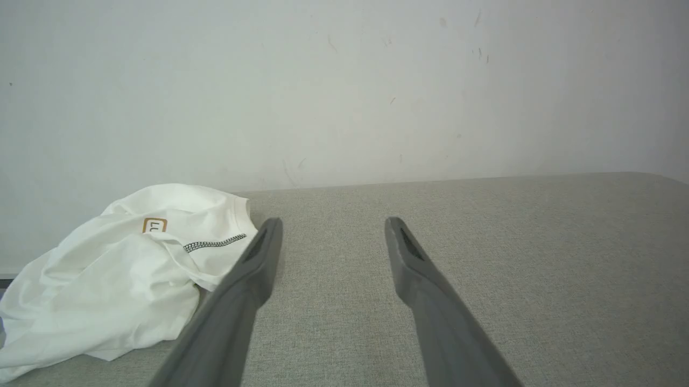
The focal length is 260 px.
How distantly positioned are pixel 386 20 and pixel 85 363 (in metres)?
0.59

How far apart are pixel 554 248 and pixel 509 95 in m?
0.36

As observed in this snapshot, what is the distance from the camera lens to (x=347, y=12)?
450 mm

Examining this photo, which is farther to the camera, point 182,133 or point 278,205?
point 182,133

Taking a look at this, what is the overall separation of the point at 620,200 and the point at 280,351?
21.32 inches

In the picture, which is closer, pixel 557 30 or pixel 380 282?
pixel 380 282

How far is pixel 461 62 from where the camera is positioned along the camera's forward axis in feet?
1.63

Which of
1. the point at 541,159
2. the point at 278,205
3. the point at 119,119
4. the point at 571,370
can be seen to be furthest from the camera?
the point at 541,159

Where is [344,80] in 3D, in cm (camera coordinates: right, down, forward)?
(0.3, -20.8, 50.9)

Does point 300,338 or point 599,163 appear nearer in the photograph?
point 300,338

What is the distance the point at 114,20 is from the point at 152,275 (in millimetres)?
473

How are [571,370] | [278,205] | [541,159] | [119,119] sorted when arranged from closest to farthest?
[571,370] → [278,205] → [119,119] → [541,159]

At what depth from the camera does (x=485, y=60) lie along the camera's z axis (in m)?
0.50

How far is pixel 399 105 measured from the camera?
53.7 centimetres

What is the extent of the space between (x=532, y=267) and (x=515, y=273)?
0.079ft

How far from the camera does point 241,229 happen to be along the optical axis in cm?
29.9

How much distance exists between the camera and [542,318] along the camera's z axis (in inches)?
9.18

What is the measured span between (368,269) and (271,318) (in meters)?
0.11

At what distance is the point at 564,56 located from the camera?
0.50 metres

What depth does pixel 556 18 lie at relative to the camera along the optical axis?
1.514 feet

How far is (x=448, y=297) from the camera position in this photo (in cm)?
6.6

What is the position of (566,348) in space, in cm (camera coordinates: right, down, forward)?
(18.6, 13.3, 21.2)

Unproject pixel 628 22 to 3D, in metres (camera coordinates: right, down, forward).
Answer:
(0.551, -0.323, 0.467)
